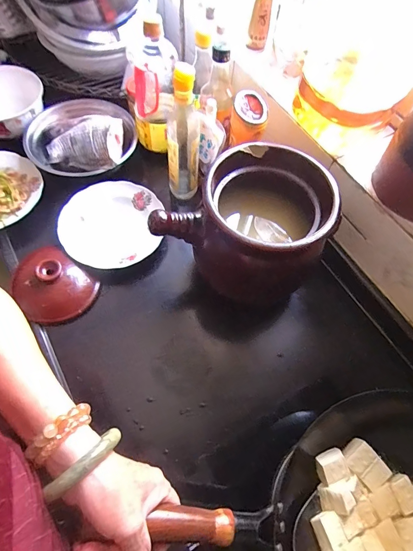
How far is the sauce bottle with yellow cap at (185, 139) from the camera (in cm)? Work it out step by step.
Edges: (183, 61), (183, 200)
True size ≈ 25.5 cm
Apparent size = 200 - 61 = 139 px
Focal length ≈ 330 px
Distance = focal length × true size / apparent size = 330 × 25.5 / 139 = 60.5 cm
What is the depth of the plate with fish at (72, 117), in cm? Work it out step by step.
Edges: (22, 137), (137, 137)
True size ≈ 23.6 cm
Apparent size = 137 - 22 = 115 px
Distance = focal length × true size / apparent size = 330 × 23.6 / 115 = 67.7 cm
